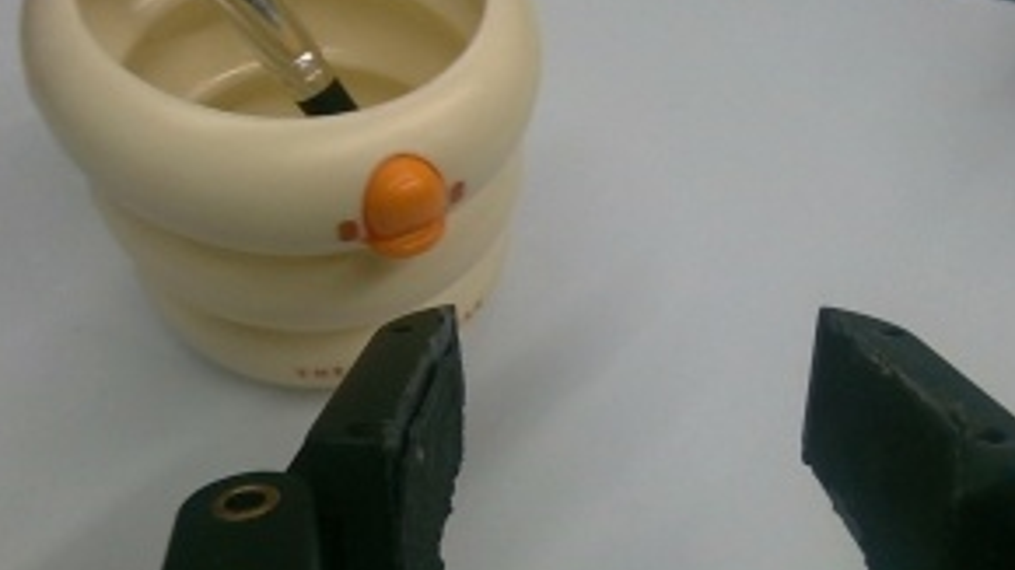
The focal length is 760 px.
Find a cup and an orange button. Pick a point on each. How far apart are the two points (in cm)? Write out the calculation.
Cup: at (306, 225), depth ≈ 13.8 cm
Orange button: at (407, 204), depth ≈ 14.0 cm
Gap in the image plane ≈ 1.9 cm
Depth gap = 14.0 - 13.8 = 0.2 cm
Total distance = √(gap in the image plane² + depth gap²) = √(1.9² + 0.2²) = 1.9 cm
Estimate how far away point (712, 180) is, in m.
0.28
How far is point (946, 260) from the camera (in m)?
0.28
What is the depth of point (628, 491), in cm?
21.5
